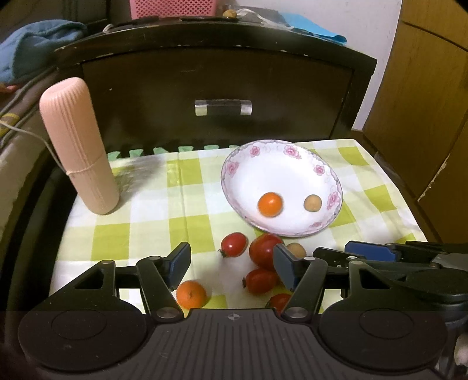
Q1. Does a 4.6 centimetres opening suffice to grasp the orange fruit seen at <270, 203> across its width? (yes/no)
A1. Yes

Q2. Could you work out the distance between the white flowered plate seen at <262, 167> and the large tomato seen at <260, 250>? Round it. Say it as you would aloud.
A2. Sixteen centimetres

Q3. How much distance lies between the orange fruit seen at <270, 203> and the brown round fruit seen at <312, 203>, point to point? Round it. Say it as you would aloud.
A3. Six centimetres

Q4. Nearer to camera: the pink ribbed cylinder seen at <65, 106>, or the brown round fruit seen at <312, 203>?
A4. The pink ribbed cylinder

